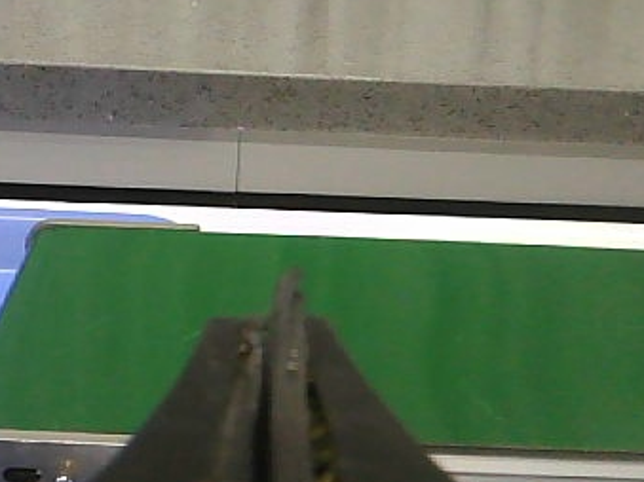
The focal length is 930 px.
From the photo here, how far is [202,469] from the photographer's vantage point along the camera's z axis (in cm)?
8.1

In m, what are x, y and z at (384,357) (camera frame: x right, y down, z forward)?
(0.024, 0.044, 0.361)

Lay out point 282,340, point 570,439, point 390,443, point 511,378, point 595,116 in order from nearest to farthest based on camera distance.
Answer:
point 390,443
point 282,340
point 570,439
point 511,378
point 595,116

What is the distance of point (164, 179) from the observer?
0.625 metres

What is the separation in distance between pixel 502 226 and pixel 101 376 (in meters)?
0.366

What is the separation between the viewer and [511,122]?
1.999 feet

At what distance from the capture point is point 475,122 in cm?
60.8

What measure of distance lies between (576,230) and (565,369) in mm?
286

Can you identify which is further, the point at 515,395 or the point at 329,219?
the point at 329,219

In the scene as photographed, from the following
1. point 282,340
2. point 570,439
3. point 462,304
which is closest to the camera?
point 282,340

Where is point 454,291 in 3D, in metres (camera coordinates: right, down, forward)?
(0.057, 0.021, 0.410)

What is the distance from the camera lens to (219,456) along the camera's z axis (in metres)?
0.084

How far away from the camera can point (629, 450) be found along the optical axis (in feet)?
1.064

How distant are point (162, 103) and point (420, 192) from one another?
0.614ft

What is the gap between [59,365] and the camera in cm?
33.8

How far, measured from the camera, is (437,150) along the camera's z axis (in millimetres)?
623

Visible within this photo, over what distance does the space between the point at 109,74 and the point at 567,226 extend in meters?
0.319

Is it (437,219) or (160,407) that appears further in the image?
(437,219)

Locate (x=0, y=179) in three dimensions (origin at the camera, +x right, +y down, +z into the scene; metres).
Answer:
(-0.215, -0.041, 0.613)

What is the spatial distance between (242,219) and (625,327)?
0.936ft

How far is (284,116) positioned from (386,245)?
0.605ft

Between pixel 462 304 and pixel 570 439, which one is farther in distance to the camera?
pixel 462 304

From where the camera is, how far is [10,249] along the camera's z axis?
20.36 inches
